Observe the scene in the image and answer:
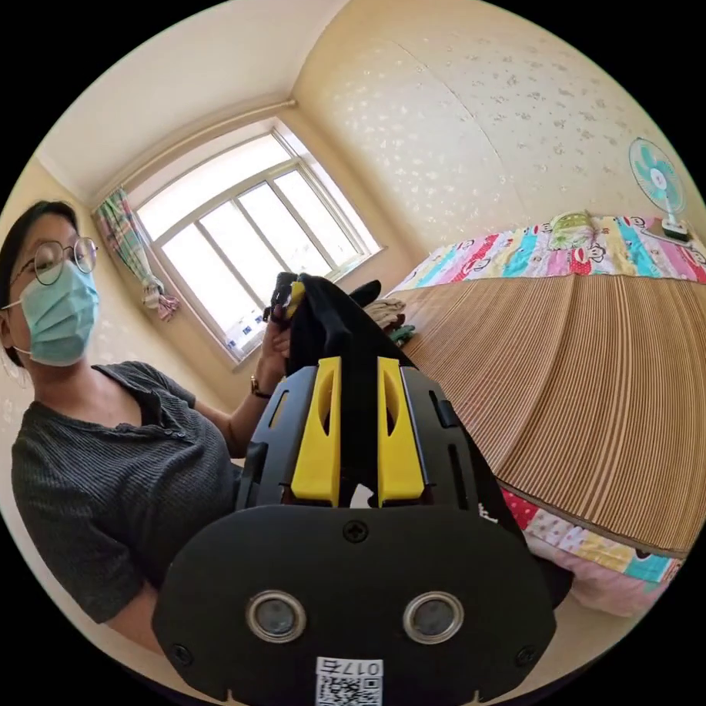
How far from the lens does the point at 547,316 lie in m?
0.557

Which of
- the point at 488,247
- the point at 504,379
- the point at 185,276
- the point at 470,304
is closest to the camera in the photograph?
the point at 504,379

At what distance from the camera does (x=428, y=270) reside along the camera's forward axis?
62.97 inches

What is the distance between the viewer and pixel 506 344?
608 mm

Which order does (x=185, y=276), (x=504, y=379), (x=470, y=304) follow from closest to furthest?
(x=504, y=379) → (x=470, y=304) → (x=185, y=276)

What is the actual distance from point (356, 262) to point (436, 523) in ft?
7.906

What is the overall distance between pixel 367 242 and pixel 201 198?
192.4 cm

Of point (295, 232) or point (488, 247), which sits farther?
point (295, 232)

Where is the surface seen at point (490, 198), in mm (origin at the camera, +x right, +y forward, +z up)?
(1026, 1207, 1189)

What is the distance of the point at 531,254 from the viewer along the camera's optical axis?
880 mm

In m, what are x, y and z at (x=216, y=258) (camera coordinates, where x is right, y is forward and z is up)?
(-1.367, 1.827, 0.965)

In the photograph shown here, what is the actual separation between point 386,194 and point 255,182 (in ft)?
4.672

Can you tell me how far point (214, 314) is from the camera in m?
1.884

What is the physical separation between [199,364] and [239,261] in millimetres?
1107

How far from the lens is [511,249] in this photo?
41.01 inches

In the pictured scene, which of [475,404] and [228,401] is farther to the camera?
[228,401]

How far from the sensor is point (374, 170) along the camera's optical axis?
174.4 cm

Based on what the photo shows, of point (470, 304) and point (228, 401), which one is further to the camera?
point (228, 401)

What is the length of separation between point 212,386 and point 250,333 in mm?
675

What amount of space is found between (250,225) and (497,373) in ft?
7.990

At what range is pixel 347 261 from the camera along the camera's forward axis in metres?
2.263

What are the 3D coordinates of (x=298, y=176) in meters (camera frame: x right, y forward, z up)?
(-0.636, 2.008, 2.052)

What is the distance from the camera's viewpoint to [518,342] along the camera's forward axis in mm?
575
